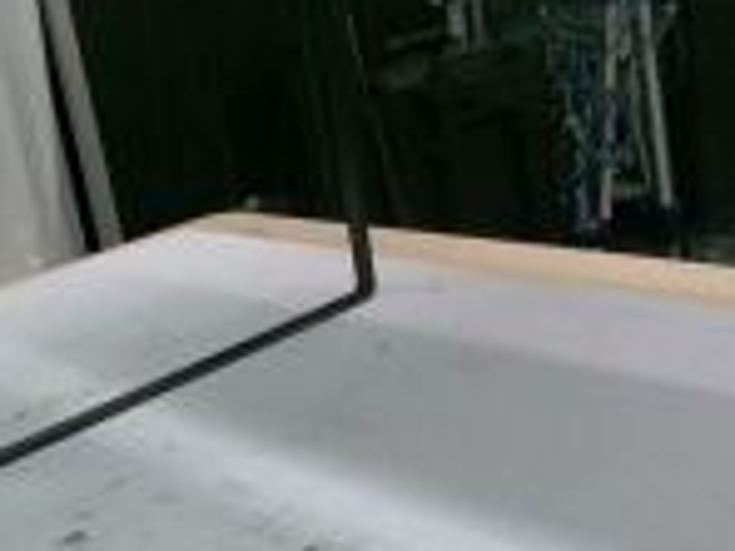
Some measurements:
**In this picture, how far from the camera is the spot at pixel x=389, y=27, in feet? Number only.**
7.8

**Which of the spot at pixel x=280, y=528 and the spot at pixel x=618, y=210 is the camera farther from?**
spot at pixel x=618, y=210

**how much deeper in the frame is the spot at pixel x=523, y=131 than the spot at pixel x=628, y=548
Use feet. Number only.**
6.0

